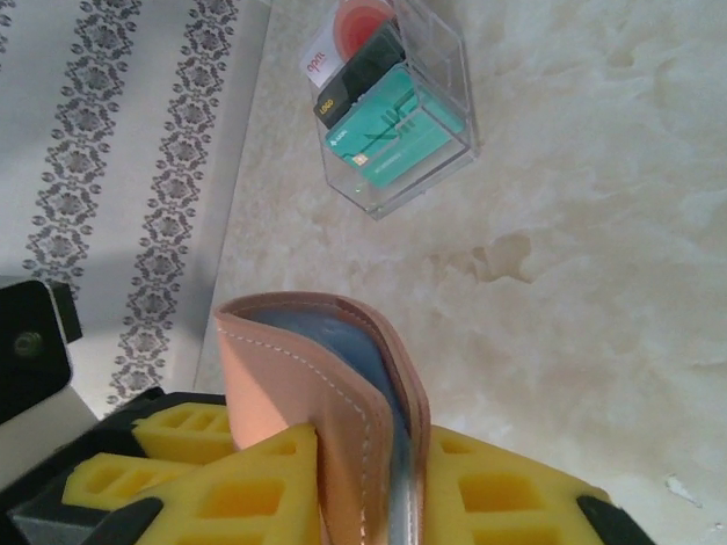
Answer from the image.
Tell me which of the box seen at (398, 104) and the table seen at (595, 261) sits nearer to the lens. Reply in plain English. The table is the nearer one.
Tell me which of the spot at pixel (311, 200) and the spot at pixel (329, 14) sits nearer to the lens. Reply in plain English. The spot at pixel (329, 14) is the nearer one.
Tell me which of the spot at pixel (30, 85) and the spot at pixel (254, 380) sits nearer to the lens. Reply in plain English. The spot at pixel (254, 380) is the nearer one.
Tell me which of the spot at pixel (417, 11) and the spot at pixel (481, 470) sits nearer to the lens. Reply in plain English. The spot at pixel (481, 470) is the nearer one.
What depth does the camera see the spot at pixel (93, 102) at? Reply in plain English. 0.632 m.
